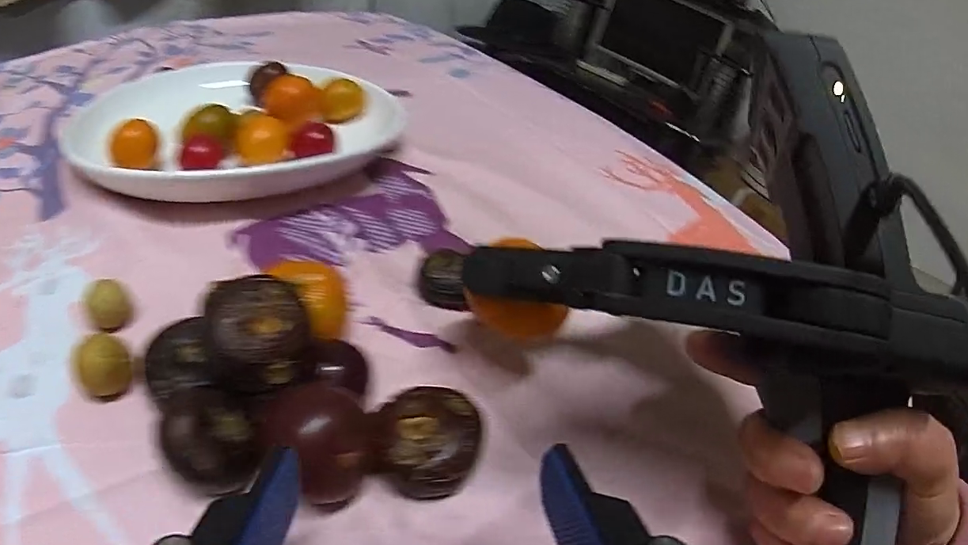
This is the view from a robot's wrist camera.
> If the dark brown fruit seen at x=427, y=428 were turned to face the small dark fruit seen at x=211, y=450, would it be facing to the right or left in the photo?
left
> Which direction, left or right, should a viewer glance to move from the small dark fruit seen at x=211, y=450 over to the dark brown fruit seen at x=427, y=428 in this picture?
right
